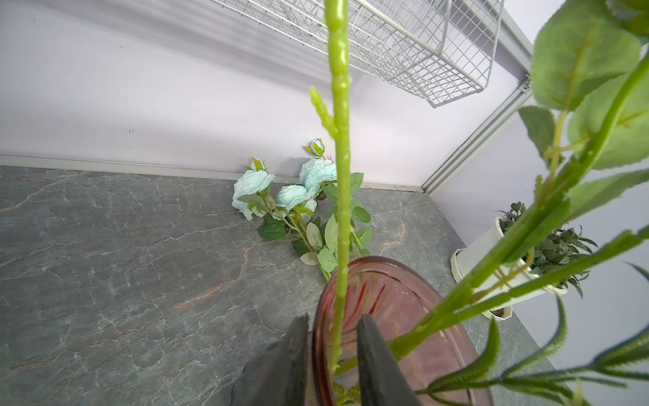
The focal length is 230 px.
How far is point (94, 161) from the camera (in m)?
0.317
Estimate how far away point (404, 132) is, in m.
0.554
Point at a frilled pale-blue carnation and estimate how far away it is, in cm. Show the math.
Location: (291, 195)
Endpoints: (277, 203), (304, 187)
Size in pixels = √((304 − 277)² + (203 − 187)²) = 31 px
Physical size ≈ 5.0 cm
Depth = focal length × physical size ÷ size in pixels = 230 × 5.0 ÷ 31 = 37.1 cm
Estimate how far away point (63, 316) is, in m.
0.210
